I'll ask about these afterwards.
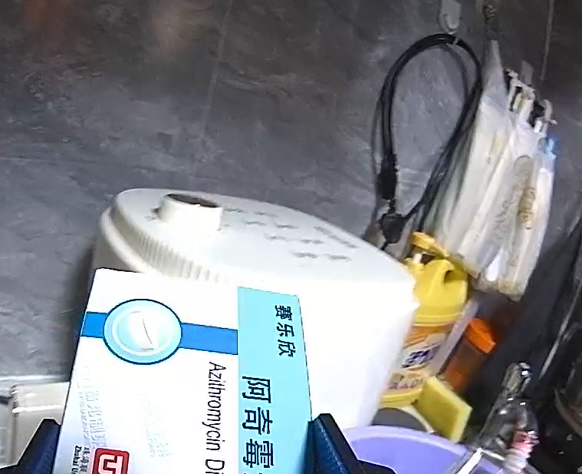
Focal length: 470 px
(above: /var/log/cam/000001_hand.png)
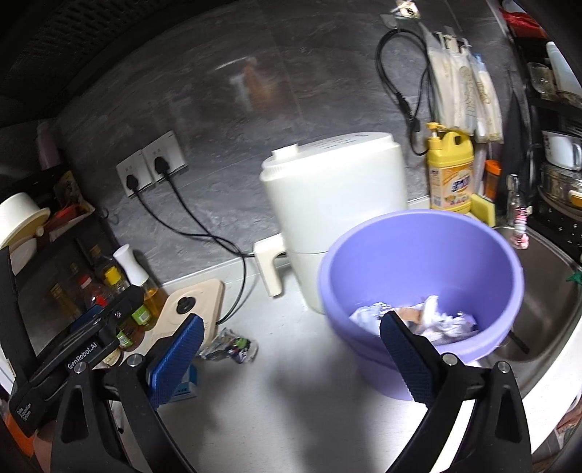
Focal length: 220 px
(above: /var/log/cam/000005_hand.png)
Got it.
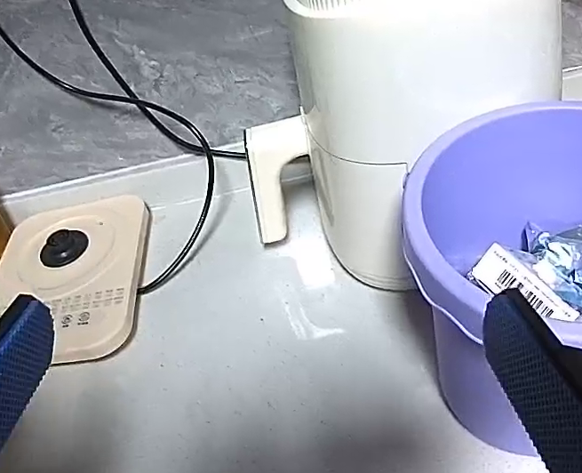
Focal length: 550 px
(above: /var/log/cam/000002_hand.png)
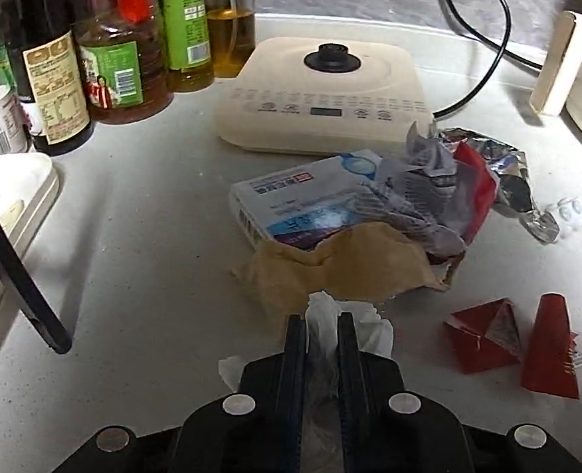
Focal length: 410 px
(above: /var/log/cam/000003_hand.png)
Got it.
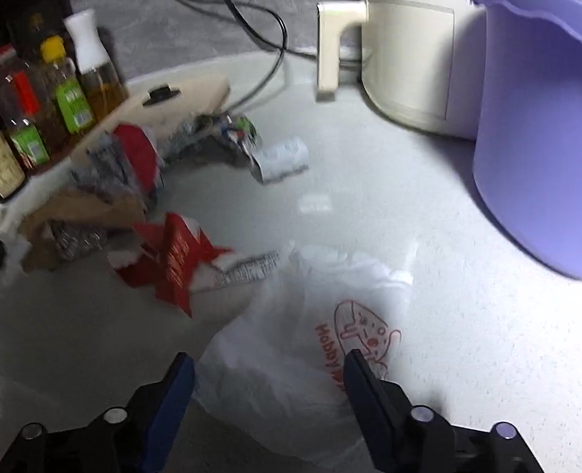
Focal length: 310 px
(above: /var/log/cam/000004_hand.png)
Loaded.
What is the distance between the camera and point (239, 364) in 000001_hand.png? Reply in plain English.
The camera is 0.122 meters from point (239, 364) in 000001_hand.png.
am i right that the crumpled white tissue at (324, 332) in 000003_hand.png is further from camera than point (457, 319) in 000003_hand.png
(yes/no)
no
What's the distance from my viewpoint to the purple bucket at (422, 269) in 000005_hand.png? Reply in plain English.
0.265 meters from the camera.
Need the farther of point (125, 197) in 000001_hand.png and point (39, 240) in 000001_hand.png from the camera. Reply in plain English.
Probably point (39, 240) in 000001_hand.png.
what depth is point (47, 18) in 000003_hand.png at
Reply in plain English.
It's about 0.247 meters away.
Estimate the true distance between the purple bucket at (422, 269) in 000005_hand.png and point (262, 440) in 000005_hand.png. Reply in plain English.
Around 0.312 meters, point to point.
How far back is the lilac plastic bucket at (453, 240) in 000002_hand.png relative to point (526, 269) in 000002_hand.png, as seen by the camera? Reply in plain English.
Looks like 0.077 meters.
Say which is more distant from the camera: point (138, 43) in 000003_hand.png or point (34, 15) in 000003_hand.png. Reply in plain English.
Point (138, 43) in 000003_hand.png is more distant.
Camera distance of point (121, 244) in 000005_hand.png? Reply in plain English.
It's roughly 0.485 meters from the lens.
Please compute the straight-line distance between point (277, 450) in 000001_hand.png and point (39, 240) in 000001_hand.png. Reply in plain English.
Straight line: 0.336 meters.
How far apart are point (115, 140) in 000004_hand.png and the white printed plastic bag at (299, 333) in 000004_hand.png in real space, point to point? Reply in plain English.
Roughly 0.169 meters in a straight line.
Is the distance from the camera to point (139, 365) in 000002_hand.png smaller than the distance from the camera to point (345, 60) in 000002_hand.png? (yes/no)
no
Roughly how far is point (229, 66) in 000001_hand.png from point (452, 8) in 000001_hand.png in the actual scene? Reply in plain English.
Looks like 0.342 meters.
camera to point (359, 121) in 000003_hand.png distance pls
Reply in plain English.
0.296 meters from the camera.
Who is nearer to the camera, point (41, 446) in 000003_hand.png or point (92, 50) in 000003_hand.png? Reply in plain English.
I'd say point (41, 446) in 000003_hand.png.
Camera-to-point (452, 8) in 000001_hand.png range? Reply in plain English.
Around 0.552 meters.
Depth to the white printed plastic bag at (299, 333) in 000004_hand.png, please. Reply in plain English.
The white printed plastic bag at (299, 333) in 000004_hand.png sits about 0.140 meters away.
